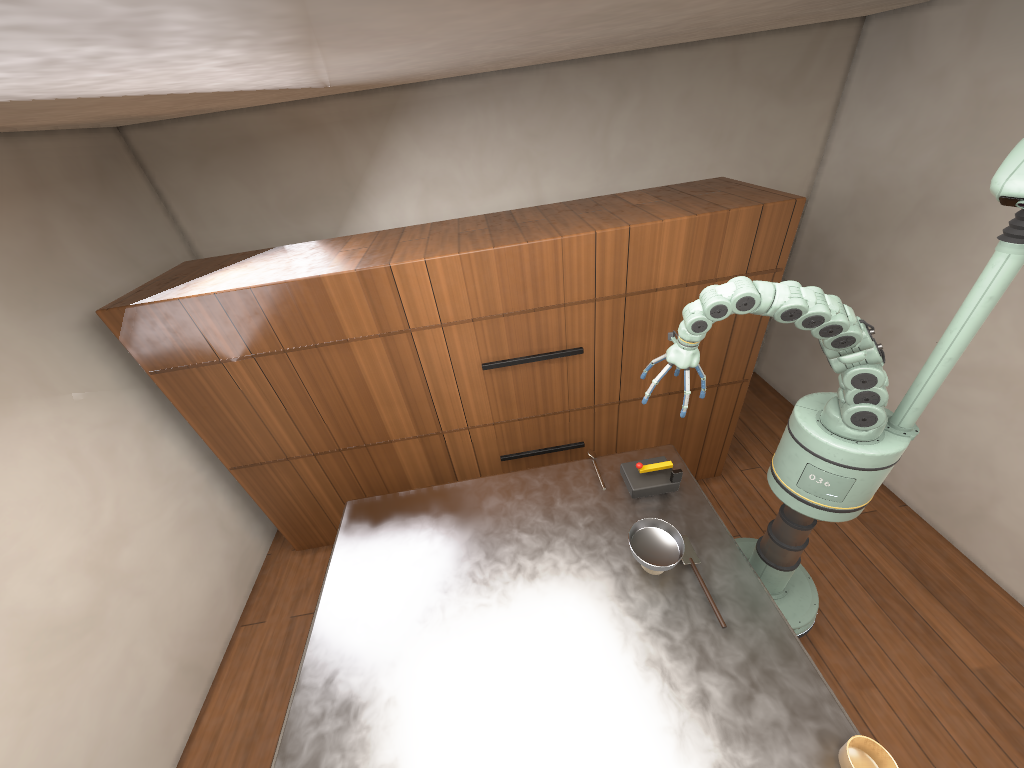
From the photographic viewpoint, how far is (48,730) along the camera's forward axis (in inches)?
51.50

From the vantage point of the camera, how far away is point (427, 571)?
56.29 inches

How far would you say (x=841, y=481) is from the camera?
3.883 feet

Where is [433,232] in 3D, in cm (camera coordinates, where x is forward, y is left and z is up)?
(184.1, 37.9, 73.2)

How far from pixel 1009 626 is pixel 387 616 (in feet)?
9.12

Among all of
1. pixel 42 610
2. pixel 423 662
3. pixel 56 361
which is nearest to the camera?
pixel 423 662

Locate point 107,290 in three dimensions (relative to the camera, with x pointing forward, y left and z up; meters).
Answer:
(1.769, 1.877, 0.434)

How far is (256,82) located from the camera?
1175mm

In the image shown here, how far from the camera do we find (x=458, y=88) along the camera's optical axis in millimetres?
2030

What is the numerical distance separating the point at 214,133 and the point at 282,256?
884 millimetres

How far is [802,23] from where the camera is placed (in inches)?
76.99

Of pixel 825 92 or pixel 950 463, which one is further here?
pixel 825 92

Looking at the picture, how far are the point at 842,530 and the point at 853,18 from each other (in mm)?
2824

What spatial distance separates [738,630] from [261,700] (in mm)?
2209

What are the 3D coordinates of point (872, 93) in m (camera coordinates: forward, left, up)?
(2.090, -1.977, 1.593)

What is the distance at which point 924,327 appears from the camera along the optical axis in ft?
6.66

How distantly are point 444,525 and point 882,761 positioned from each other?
4.492 ft

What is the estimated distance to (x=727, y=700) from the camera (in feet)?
3.40

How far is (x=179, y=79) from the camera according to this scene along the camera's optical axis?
3.080ft

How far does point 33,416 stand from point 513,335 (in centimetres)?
185.0

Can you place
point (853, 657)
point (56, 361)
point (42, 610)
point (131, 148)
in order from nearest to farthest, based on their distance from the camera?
point (42, 610), point (56, 361), point (853, 657), point (131, 148)

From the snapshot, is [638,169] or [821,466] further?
[638,169]

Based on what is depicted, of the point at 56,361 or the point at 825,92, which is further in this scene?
the point at 825,92
